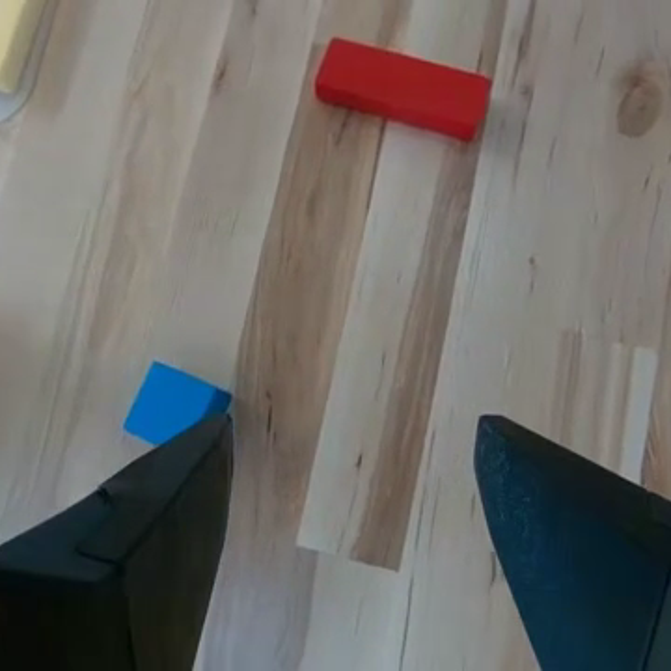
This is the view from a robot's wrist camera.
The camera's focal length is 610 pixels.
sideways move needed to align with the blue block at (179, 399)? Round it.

6 cm to the left, roughly.

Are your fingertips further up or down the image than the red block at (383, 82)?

The fingertips are further down in the image.

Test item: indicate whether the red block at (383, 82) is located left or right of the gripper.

My answer: right.

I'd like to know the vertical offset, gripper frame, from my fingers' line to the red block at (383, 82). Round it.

Move 7 cm up.

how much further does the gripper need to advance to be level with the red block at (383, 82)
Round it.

About 20 cm.

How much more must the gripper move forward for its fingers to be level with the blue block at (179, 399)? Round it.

About 12 cm along the axis.

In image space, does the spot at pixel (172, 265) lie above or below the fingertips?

The spot at pixel (172, 265) appears above the fingertips in the photo.

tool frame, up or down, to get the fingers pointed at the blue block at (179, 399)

It's down in the gripper's frame.

